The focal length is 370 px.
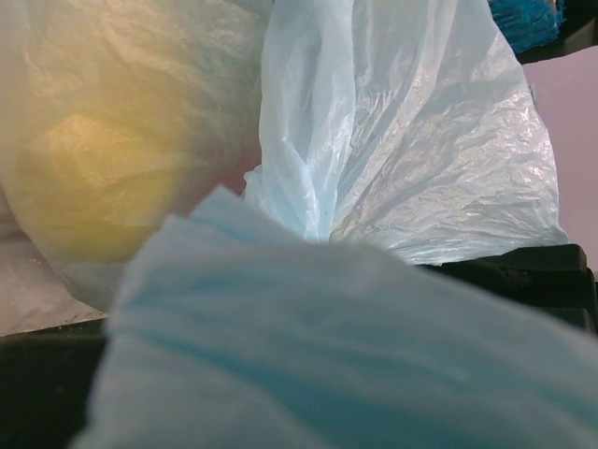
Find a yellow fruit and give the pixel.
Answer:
[84, 178]

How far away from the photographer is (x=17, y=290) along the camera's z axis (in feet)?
0.51

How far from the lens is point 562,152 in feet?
2.40

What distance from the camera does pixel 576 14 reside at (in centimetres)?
26.2

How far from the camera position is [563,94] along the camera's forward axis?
0.73m

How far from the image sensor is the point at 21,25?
0.14 metres

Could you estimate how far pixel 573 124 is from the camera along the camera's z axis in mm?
722

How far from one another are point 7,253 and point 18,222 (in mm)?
14

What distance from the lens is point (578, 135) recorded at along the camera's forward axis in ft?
2.35

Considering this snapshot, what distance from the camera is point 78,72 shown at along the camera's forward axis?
0.513 feet

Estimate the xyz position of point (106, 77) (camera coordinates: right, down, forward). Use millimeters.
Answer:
(-88, -68, 164)

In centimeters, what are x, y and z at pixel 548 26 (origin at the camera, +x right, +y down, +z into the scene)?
(17.8, -14.6, 26.2)
